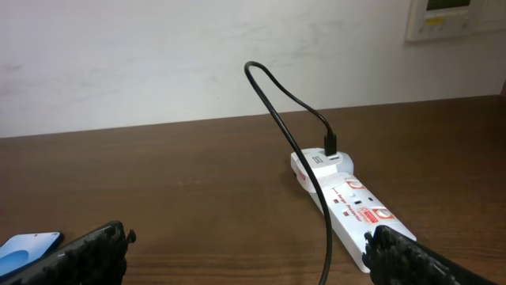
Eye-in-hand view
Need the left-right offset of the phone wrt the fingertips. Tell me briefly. 11.0 inches to the left to line up with the phone.
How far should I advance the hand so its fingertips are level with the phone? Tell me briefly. Looks like 6.4 inches.
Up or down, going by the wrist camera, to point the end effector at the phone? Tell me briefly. The answer is down.
